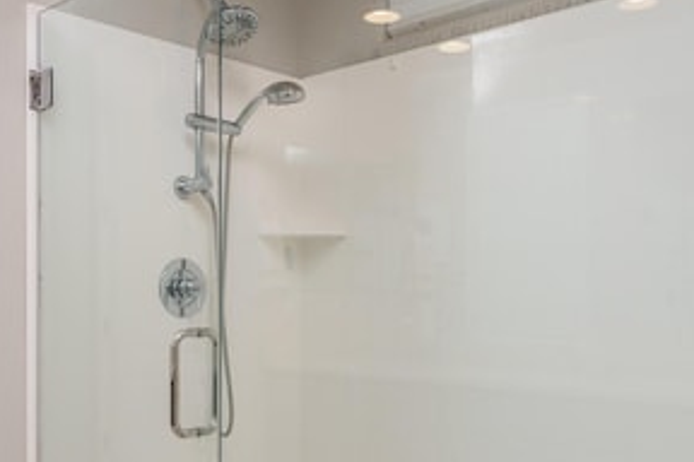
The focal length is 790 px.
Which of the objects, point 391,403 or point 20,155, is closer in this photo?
point 20,155

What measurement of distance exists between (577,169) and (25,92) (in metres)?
1.43

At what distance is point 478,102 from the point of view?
2.23m

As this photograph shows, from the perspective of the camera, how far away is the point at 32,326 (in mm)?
2018

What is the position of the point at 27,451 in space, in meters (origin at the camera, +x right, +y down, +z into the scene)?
(-0.83, 0.57, 1.97)

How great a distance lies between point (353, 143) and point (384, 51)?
274 millimetres

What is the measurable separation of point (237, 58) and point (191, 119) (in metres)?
0.22

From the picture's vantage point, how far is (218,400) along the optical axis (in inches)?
77.7

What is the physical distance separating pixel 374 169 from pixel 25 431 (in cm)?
122

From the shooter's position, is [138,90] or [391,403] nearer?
[138,90]

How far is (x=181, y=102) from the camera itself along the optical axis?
1.99 meters

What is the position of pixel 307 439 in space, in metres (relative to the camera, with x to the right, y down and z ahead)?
(-0.13, 0.64, 2.39)

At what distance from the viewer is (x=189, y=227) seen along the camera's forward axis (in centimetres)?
197

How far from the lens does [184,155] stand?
199 cm

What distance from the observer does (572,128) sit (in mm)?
2089

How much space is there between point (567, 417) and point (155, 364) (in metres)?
1.07

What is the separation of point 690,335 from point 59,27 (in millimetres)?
1734

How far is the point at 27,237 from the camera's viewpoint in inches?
79.9

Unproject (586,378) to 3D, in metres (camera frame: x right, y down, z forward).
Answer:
(0.61, 0.38, 2.04)

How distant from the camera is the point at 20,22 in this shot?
80.5 inches

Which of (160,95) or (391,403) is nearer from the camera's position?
(160,95)
